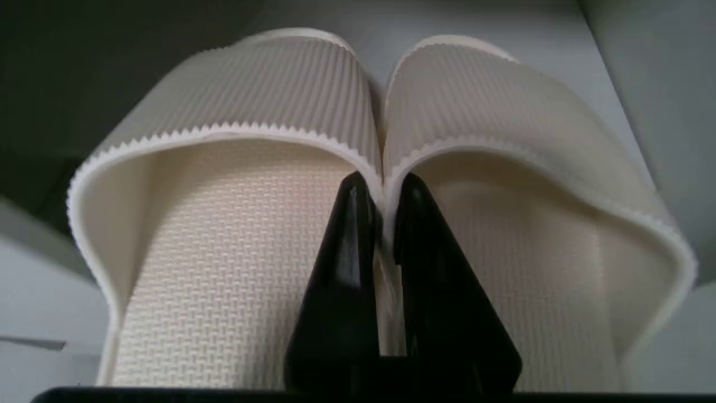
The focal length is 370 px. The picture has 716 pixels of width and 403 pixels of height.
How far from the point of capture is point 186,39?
0.231m

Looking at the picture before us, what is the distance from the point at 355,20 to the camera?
23.2cm

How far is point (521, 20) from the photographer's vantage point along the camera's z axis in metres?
0.225

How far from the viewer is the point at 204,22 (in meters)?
0.238
